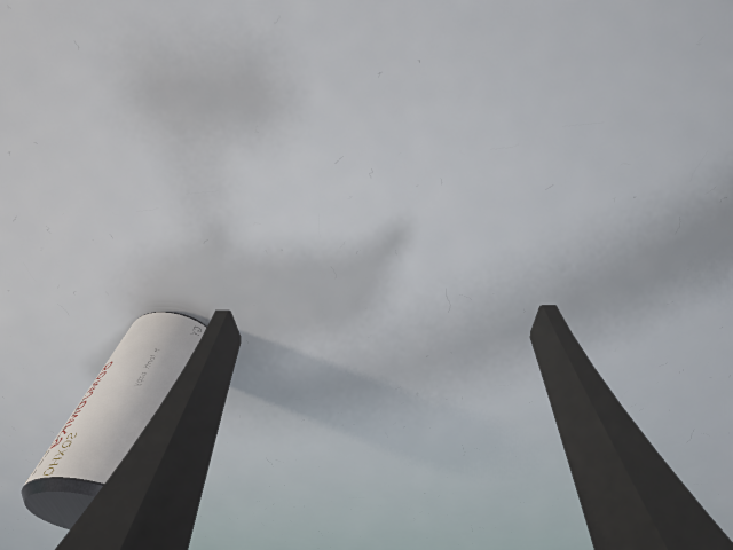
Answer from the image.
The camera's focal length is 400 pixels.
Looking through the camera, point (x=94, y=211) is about 235 mm away.
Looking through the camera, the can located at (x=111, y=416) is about 218 mm away.
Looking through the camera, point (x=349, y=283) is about 263 mm away.
